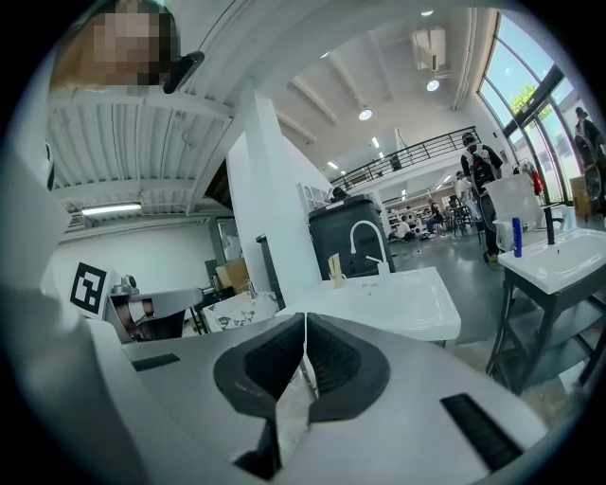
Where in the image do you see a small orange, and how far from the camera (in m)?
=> I can't find the small orange in this picture.
From the camera, how far is pixel (195, 273)?
=> 3.20 metres
Where in the image can you see a white basin?
=> (408, 302)
What's the depth of pixel (317, 173) in this frame?
=> 3.31 metres
